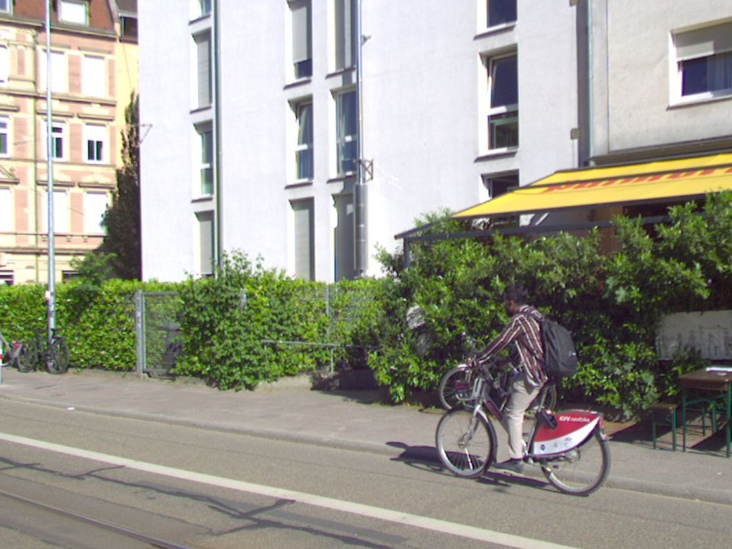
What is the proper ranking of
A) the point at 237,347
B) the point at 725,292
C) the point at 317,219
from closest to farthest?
the point at 725,292 < the point at 237,347 < the point at 317,219

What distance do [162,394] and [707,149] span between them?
33.8 ft

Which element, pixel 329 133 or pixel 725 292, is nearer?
pixel 725 292

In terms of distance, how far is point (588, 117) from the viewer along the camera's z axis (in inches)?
641

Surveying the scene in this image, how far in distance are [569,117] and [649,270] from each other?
8153mm

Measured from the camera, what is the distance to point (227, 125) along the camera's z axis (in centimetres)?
2413

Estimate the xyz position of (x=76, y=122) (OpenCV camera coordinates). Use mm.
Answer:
(-15108, -7701, 43176)

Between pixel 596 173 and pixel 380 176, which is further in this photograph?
pixel 380 176

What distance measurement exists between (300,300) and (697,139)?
25.7 ft

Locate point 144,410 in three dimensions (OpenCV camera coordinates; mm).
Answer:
(-3315, 1993, 12268)

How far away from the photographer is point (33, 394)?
581 inches

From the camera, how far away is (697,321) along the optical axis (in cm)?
932

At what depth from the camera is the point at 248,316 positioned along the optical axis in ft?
48.2

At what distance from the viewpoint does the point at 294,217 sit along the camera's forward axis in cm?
2247

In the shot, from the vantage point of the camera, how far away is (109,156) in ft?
144

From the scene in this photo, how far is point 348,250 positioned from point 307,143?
130 inches

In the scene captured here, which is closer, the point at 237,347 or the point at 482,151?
the point at 237,347

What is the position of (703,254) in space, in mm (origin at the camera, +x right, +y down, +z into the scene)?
(3921, -223, 9361)

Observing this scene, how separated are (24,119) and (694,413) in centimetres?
4000

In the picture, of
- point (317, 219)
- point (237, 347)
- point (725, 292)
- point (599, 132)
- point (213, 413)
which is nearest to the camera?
point (725, 292)

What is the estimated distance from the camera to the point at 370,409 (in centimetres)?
1130

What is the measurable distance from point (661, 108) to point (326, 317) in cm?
758

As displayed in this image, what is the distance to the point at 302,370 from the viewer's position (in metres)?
15.9
